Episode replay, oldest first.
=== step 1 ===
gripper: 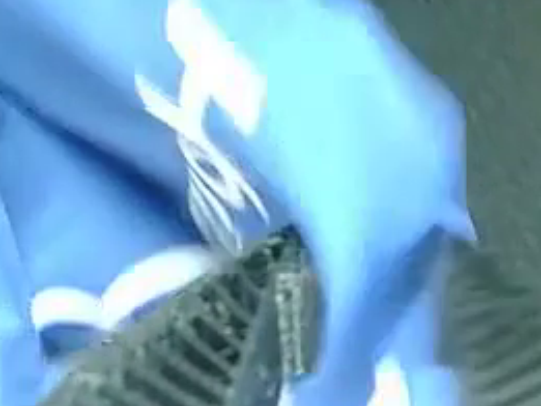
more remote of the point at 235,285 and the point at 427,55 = the point at 427,55
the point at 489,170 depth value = 223 mm
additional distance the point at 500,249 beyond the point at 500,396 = 127 mm
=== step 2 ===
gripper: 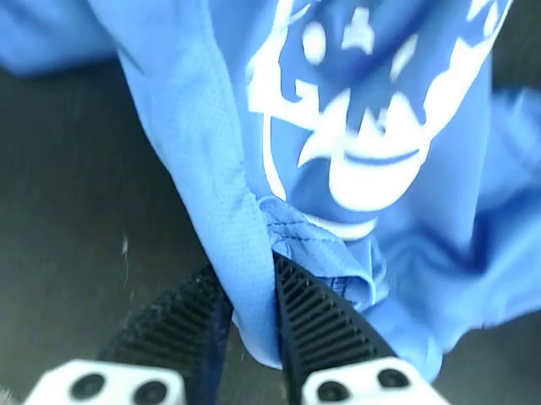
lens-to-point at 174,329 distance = 93 mm
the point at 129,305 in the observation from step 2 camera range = 237 mm
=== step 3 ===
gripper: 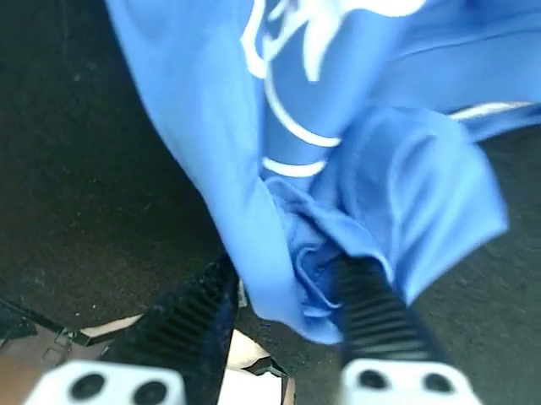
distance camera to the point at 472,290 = 192 mm
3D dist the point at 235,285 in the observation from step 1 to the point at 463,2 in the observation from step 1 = 128 mm
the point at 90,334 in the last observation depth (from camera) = 212 mm
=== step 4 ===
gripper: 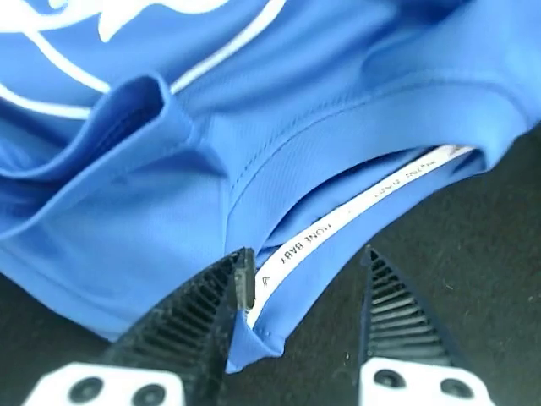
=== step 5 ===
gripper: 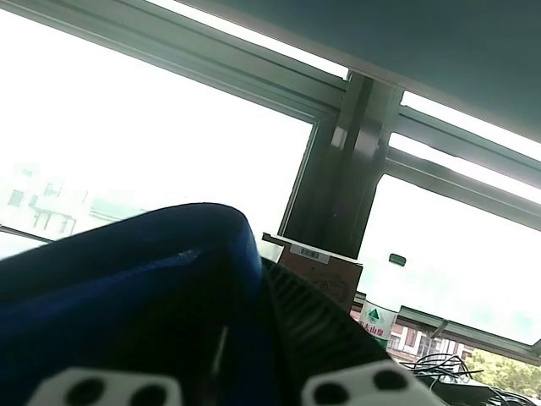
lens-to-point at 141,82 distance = 1242 mm
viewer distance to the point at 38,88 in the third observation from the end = 158 mm
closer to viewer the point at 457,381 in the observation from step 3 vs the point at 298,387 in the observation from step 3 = the point at 457,381 in the observation from step 3
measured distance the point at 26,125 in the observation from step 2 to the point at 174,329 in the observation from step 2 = 152 mm
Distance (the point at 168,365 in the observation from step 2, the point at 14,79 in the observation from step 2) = 166 mm
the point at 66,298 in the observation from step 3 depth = 202 mm
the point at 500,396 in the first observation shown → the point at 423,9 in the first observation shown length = 142 mm
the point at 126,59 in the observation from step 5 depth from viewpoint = 1235 mm
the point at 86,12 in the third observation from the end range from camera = 145 mm
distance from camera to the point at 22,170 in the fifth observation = 1206 mm
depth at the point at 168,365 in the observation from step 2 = 82 mm
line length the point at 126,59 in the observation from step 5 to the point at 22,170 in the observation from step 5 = 476 mm
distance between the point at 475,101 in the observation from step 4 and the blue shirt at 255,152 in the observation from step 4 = 88 mm
